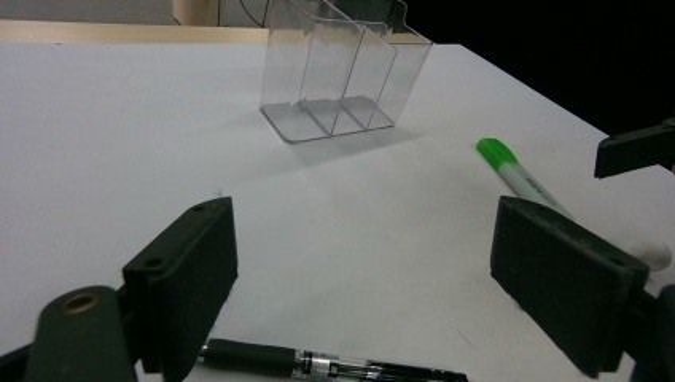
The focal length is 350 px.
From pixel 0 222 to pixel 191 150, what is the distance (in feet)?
0.358

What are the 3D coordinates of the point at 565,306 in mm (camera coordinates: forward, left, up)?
(64, -43, -21)

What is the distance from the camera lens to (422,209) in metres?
0.268

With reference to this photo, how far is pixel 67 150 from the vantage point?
217 mm

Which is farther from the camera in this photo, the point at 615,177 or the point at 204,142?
the point at 615,177

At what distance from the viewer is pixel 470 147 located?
0.363 meters

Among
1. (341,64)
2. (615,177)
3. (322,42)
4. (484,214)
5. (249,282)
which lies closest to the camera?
(249,282)

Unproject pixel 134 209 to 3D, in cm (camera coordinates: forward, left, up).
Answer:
(19.9, 11.7, -1.0)

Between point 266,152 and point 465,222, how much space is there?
0.165 m

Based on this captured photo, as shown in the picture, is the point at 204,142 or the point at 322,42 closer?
the point at 322,42

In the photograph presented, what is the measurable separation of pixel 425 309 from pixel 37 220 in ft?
0.708

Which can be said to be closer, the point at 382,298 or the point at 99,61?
the point at 382,298

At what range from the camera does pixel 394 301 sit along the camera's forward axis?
200 millimetres

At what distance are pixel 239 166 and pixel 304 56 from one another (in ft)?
0.292

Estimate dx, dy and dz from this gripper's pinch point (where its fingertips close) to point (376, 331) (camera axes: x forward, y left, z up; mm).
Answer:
(70, -11, -67)

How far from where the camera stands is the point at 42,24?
0.361 metres

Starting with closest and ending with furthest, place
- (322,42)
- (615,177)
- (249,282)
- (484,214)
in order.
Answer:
(249,282) → (322,42) → (484,214) → (615,177)

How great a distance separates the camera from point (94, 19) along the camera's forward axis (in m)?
1.776

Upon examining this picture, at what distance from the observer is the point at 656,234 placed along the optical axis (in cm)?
33.1

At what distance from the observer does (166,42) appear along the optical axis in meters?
0.401

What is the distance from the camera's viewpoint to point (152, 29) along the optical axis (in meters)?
0.416

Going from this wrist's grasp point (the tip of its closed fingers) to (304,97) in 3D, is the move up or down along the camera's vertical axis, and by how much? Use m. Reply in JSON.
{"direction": "up", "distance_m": 0.077}

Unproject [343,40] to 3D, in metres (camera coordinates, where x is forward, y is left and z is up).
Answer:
(0.237, -0.004, 0.104)

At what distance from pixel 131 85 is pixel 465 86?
41.3 centimetres

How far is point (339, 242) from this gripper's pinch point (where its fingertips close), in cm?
11.2

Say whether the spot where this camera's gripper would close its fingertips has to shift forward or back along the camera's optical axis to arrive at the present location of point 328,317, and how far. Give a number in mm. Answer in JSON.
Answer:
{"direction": "forward", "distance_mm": 69}

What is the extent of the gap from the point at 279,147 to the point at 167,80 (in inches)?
4.94
